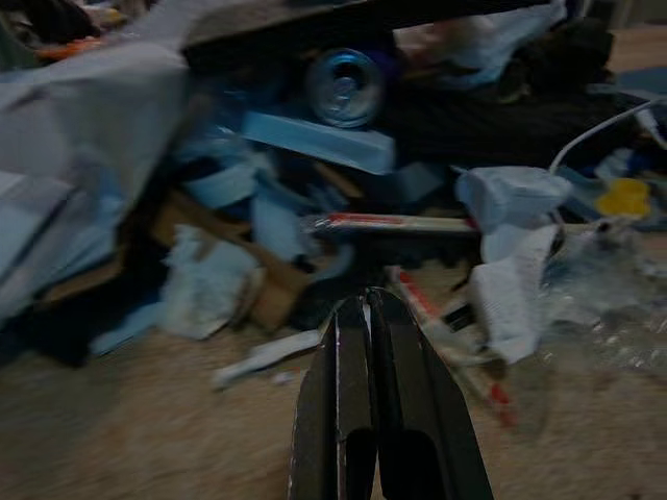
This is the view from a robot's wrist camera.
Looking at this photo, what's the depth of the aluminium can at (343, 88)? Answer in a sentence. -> The aluminium can at (343, 88) has a depth from the camera of 0.286 m.
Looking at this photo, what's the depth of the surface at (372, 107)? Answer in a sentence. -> The surface at (372, 107) has a depth from the camera of 0.291 m.
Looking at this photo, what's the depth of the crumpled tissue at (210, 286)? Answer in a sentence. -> The crumpled tissue at (210, 286) has a depth from the camera of 0.251 m.
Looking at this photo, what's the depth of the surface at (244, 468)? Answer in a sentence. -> The surface at (244, 468) has a depth from the camera of 0.187 m.
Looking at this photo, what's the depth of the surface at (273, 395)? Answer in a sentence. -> The surface at (273, 395) has a depth from the camera of 0.212 m.
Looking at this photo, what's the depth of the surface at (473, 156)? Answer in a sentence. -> The surface at (473, 156) has a depth from the camera of 0.296 m.
